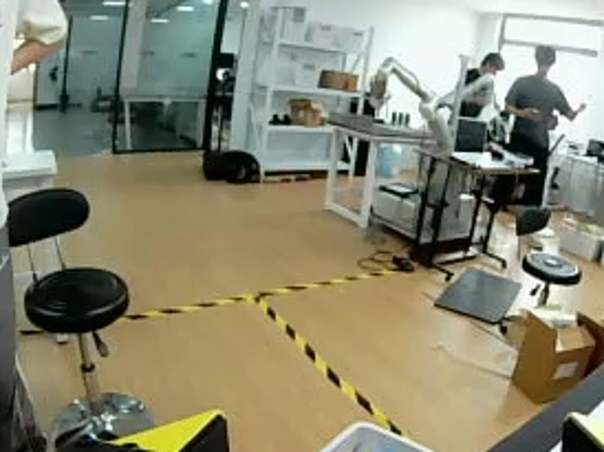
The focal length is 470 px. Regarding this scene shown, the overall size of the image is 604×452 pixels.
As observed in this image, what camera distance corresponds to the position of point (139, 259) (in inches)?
108.52

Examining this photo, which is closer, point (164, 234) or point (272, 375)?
point (272, 375)

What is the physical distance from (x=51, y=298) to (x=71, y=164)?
4494mm

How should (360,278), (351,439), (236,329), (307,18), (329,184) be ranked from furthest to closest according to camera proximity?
1. (307,18)
2. (329,184)
3. (360,278)
4. (236,329)
5. (351,439)

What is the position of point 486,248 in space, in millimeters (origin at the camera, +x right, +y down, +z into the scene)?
(1412, 162, 3396)

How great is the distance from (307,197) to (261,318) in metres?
2.363

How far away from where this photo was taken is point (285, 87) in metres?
4.848

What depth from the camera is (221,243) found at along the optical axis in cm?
309.9

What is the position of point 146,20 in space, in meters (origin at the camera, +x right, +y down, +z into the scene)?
(-2.165, -2.688, 5.548)

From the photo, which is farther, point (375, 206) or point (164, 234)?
point (375, 206)

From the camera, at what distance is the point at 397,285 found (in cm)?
270.2

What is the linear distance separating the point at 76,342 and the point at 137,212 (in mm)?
1845

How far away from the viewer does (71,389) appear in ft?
5.127

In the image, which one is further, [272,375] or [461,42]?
[461,42]

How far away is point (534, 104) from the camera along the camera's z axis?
3357mm

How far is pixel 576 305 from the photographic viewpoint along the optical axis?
248.7cm

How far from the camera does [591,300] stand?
2556 mm

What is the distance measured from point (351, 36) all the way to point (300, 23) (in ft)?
2.164

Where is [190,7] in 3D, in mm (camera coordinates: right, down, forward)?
(-1609, -2905, 5691)

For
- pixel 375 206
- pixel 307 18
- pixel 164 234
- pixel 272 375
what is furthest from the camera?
pixel 307 18

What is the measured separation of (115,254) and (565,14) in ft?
17.852

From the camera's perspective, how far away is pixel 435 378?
1.815 m

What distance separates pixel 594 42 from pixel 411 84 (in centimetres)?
327.3
